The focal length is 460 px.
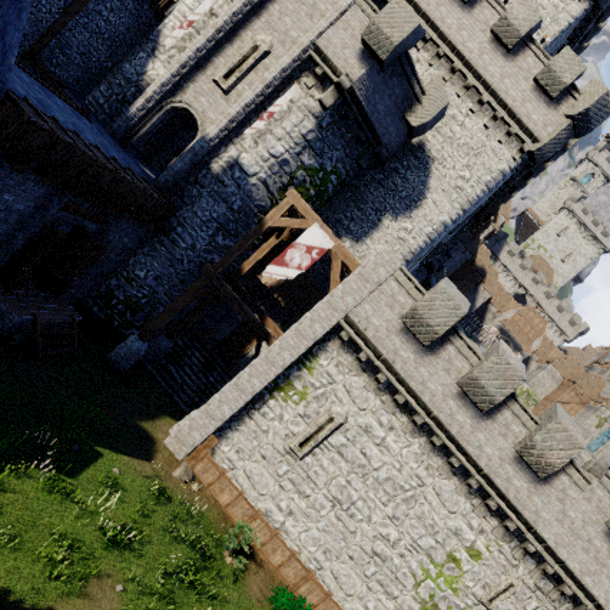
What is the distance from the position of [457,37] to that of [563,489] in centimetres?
2022

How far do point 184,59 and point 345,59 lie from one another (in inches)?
253

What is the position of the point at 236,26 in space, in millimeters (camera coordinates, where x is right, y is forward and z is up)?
(-2680, 19857, 11137)

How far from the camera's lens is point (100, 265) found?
18.8m

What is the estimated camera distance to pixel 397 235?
74.3 feet

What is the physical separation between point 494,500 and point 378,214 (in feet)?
45.5

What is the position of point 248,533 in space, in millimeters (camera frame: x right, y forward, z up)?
(-1920, 15126, -7852)

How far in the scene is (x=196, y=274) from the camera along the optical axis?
68.4 feet

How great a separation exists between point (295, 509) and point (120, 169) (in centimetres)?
1334

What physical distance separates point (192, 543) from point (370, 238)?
15.5 meters

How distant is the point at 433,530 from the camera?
52.3 ft

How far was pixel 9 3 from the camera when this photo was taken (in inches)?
381

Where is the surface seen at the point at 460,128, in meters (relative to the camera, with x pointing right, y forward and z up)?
(7.49, 22.50, 8.36)

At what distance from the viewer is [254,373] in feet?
54.4

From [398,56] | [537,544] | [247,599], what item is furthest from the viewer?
[398,56]

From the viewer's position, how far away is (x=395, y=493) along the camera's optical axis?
16192mm

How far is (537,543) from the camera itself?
1507cm

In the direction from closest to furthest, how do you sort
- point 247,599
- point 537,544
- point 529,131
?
1. point 247,599
2. point 537,544
3. point 529,131

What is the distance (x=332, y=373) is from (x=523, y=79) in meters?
16.6

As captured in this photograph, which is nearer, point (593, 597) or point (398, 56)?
point (593, 597)

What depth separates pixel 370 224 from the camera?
74.9 feet

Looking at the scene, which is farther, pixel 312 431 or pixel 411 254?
pixel 411 254
